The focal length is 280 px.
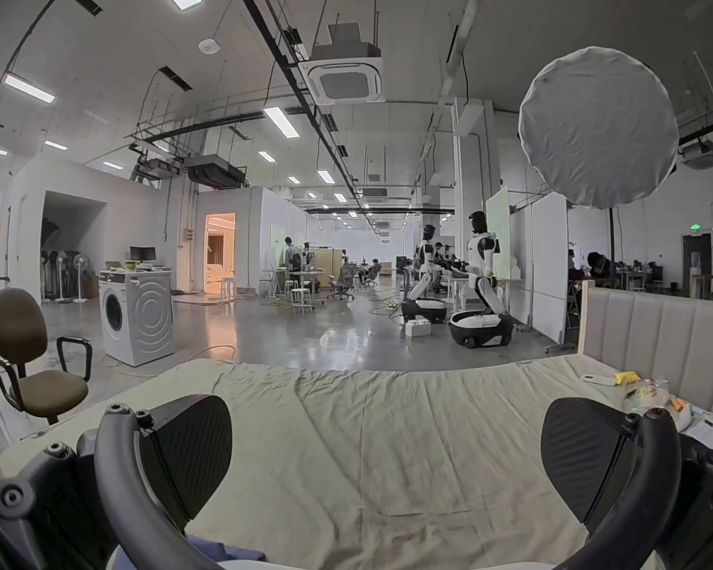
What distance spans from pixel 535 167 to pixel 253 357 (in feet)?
9.846

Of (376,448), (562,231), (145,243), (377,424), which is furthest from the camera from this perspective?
(145,243)

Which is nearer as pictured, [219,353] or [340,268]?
[219,353]

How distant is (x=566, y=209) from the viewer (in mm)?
2245

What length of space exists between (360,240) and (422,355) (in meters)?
5.373

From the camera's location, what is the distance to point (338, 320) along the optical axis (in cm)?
476.4

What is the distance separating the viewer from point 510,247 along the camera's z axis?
358.0 cm

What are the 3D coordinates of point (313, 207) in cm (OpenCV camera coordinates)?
(-129.1, -226.8, 795.3)

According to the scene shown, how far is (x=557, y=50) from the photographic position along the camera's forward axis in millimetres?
2829

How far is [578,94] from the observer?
0.738 m

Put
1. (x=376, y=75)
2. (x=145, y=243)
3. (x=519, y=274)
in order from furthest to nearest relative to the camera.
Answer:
1. (x=145, y=243)
2. (x=519, y=274)
3. (x=376, y=75)

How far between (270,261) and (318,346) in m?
4.749

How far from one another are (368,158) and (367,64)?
5.611 m

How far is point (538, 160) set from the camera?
1109 millimetres

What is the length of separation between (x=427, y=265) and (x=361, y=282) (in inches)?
134.47

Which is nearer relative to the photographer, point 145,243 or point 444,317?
point 444,317

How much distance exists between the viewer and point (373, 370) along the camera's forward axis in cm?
253.9

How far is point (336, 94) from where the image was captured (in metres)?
3.194

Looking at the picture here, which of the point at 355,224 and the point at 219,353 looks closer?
the point at 219,353

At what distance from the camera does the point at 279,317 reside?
4.969 meters

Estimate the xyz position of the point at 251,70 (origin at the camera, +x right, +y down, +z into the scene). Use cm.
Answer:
(-243.0, -452.1, 452.9)

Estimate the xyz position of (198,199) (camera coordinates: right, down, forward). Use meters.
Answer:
(-4.650, -2.357, 7.056)

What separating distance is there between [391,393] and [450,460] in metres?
0.417
